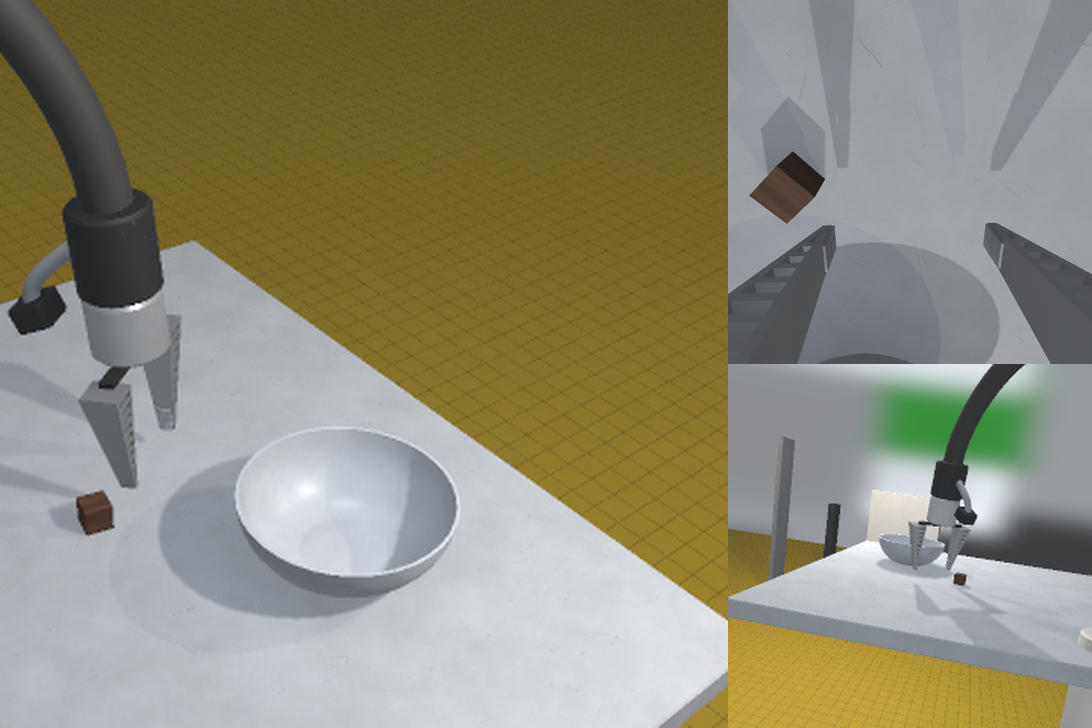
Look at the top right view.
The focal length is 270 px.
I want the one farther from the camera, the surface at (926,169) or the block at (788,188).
The surface at (926,169) is more distant.
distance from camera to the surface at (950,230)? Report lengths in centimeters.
The surface at (950,230) sits about 18.0 cm away.
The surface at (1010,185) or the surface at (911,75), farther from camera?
The farther one is the surface at (1010,185).
